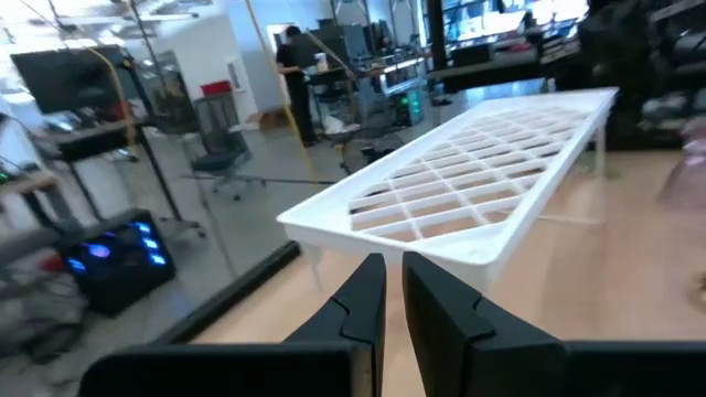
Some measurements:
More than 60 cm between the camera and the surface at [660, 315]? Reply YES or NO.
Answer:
NO
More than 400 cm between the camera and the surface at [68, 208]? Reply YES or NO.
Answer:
NO
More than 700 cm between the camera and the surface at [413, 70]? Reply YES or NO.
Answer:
NO
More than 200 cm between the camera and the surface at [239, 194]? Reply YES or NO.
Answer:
YES
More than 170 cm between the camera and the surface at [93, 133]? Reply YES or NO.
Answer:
YES
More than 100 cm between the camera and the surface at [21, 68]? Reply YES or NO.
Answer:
YES
